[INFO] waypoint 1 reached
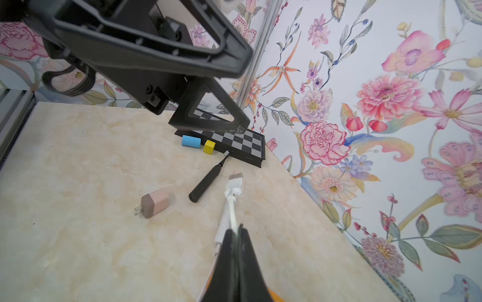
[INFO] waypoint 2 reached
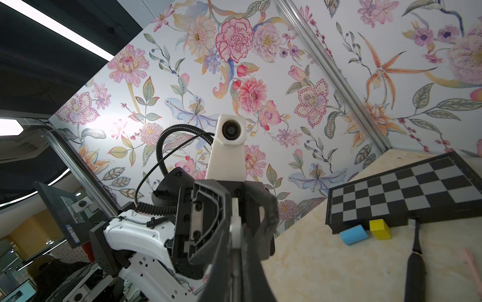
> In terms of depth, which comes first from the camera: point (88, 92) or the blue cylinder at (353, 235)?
the blue cylinder at (353, 235)
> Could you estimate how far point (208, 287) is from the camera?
2.4 inches
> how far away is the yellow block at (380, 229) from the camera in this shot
15.3 inches
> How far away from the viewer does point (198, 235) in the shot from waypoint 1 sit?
13.6 inches
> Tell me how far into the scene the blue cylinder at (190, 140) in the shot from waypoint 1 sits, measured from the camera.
20.7 inches
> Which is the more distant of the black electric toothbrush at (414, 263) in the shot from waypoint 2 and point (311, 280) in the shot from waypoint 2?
point (311, 280) in the shot from waypoint 2
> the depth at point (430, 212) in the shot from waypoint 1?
14.6 inches
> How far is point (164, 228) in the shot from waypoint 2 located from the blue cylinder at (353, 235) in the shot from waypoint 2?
17.8 inches
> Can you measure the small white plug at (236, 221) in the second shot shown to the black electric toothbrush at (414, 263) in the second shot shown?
16.9 inches
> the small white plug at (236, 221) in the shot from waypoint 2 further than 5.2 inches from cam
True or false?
false
